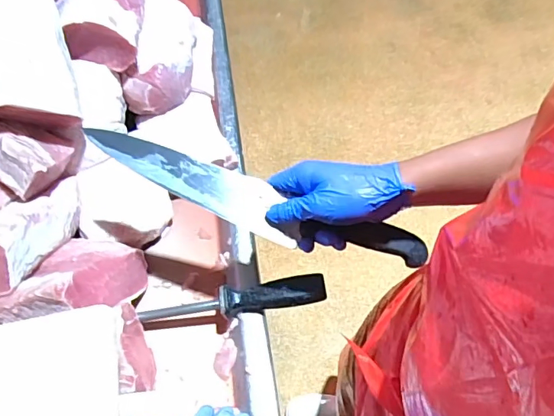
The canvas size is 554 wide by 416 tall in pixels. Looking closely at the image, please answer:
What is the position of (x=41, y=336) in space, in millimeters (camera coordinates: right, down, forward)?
(-198, 108, 404)

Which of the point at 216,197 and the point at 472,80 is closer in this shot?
the point at 216,197

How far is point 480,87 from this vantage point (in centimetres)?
190.5

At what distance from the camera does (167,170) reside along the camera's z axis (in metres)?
0.50

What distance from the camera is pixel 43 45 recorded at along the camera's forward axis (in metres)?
0.58

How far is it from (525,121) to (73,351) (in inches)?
17.03

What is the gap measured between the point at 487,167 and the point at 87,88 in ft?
1.67

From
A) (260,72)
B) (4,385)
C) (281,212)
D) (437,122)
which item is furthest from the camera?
(260,72)

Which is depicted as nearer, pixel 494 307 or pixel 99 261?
pixel 494 307

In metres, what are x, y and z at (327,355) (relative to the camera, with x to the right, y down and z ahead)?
(0.146, 0.427, 1.394)

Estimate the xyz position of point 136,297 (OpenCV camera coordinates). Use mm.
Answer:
(-170, 109, 583)

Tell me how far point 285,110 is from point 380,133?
38.1 centimetres

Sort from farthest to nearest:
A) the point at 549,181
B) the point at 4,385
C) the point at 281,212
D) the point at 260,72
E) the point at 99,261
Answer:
the point at 260,72 → the point at 99,261 → the point at 281,212 → the point at 4,385 → the point at 549,181

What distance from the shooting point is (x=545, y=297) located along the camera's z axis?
0.609ft

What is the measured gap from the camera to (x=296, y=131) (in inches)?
70.54

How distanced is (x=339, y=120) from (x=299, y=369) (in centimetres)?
95.0

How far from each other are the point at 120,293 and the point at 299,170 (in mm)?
261

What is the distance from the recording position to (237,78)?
6.520ft

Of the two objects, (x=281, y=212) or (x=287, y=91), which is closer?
(x=281, y=212)

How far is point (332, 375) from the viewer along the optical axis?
1371 mm

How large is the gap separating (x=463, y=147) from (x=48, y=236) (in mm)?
464

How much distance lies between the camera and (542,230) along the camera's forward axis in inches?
7.93

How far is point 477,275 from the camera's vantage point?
231 millimetres
